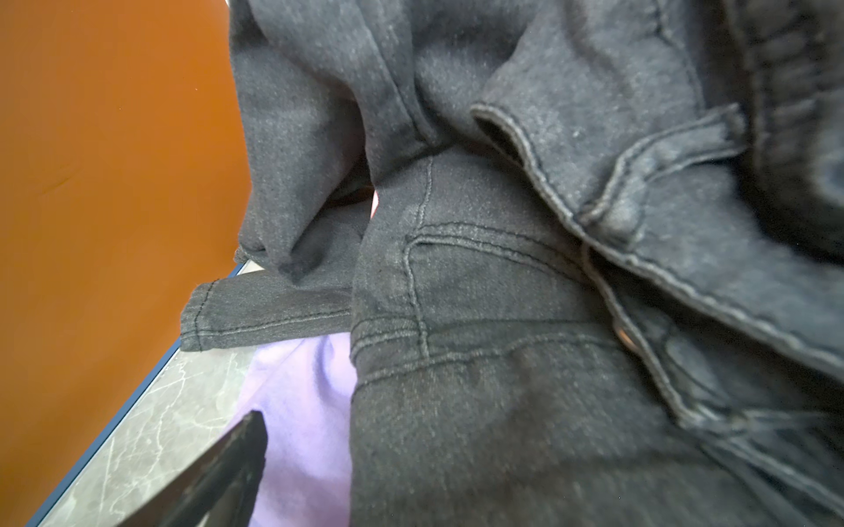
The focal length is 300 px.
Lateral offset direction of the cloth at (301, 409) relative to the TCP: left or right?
left
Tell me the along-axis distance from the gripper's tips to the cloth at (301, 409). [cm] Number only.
6
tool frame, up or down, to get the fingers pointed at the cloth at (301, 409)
down
